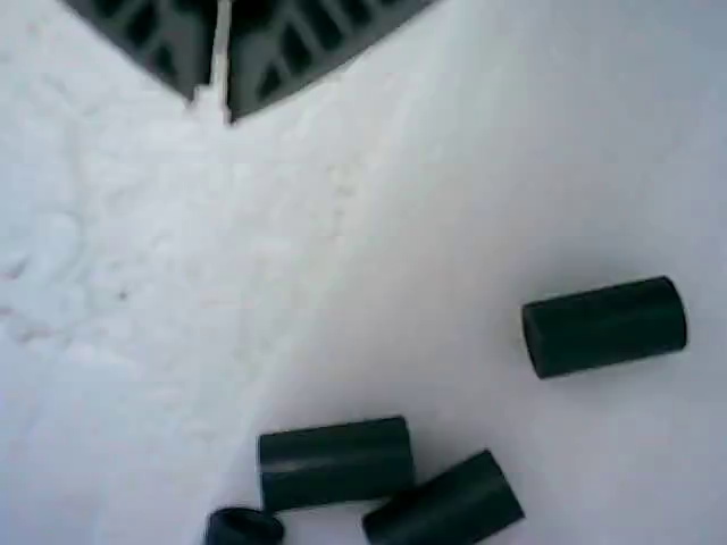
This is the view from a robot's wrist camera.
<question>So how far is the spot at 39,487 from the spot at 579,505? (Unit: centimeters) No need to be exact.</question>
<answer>27</answer>
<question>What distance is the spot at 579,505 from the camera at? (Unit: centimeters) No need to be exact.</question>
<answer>26</answer>
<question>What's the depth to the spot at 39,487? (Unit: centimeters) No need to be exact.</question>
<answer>25</answer>
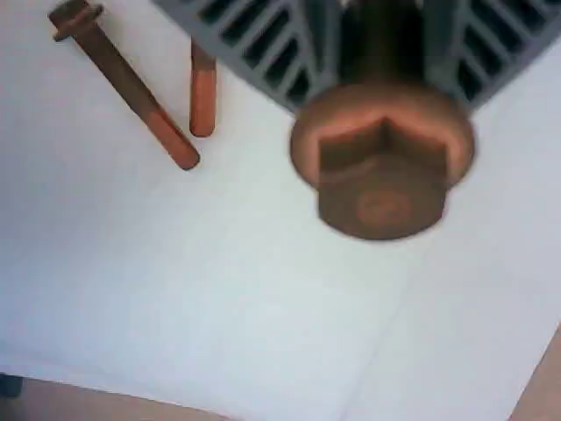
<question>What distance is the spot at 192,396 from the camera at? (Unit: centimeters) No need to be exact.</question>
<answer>27</answer>
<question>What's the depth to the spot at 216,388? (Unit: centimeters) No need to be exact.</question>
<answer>27</answer>
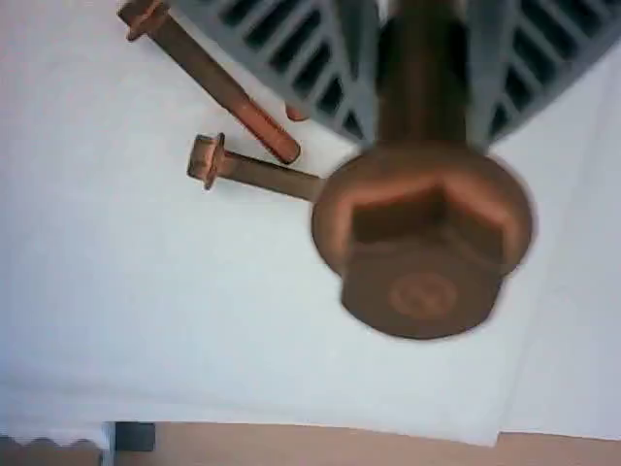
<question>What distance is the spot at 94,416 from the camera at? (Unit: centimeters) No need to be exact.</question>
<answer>28</answer>
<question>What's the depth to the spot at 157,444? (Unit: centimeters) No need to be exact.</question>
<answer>28</answer>
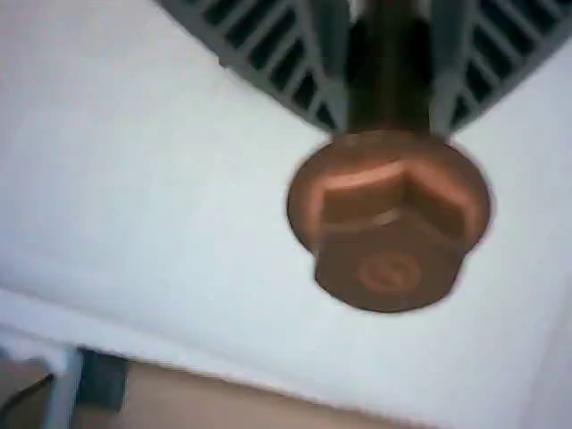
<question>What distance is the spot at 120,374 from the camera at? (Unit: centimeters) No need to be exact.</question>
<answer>28</answer>
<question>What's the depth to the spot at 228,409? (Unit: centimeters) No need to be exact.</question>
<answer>29</answer>
